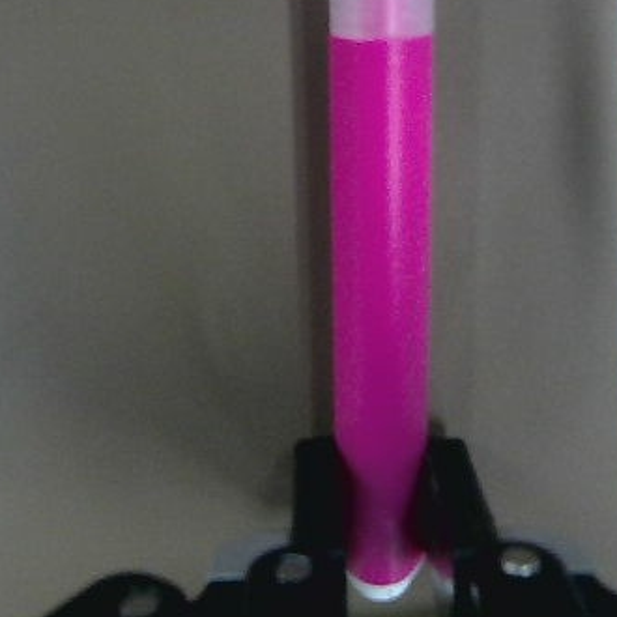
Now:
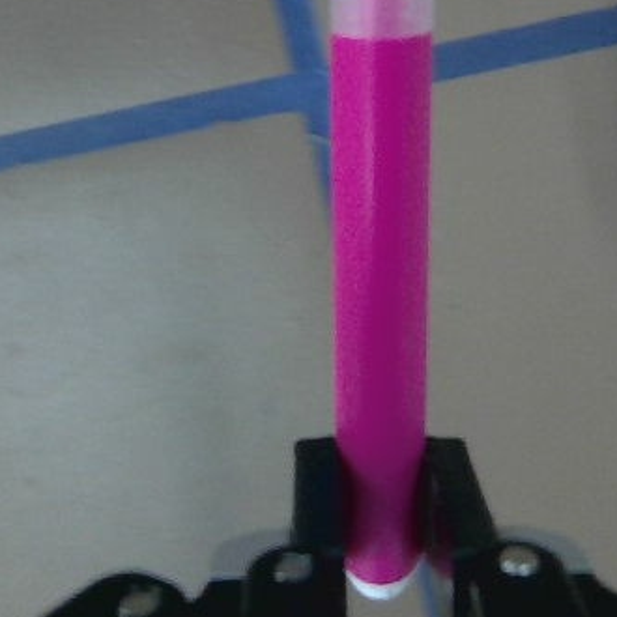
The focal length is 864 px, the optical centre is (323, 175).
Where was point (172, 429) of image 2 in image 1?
out of view
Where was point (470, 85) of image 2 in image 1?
out of view
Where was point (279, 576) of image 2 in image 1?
on the gripper
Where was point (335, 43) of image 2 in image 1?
moved
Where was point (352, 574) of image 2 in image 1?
moved
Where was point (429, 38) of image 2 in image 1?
moved
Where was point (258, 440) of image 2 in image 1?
out of view
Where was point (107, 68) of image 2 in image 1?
out of view
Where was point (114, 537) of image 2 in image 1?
out of view
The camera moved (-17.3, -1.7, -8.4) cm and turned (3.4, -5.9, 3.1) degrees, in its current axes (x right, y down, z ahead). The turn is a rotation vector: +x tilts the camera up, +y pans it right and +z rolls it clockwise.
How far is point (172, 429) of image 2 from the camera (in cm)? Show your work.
Same point in image 1: out of view, so can't triangulate
Estimated depth ~ 27.0 cm
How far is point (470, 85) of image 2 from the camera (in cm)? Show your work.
Same point in image 1: out of view, so can't triangulate
Estimated depth ~ 23.4 cm
